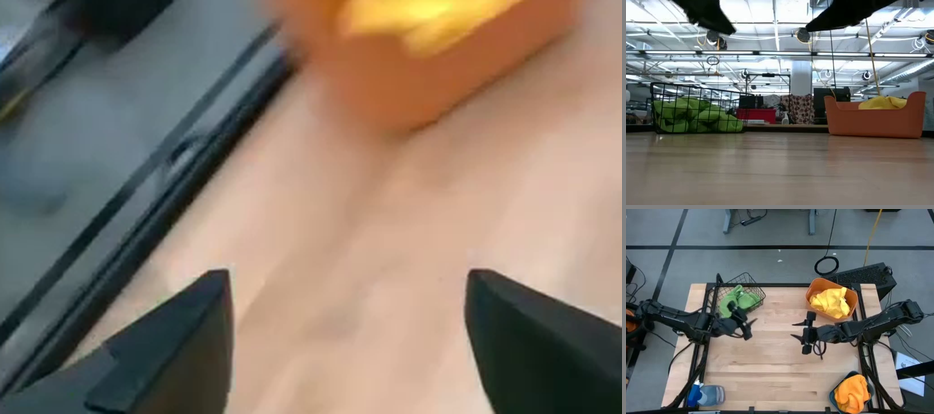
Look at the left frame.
The orange basket located at 339,45: how far in front of the fingers, along the direction the hand points? (in cm) A rough figure will do.
36cm
Are you pointing at the orange basket located at 339,45 closely enough that the miss is under 4.8cm?
yes
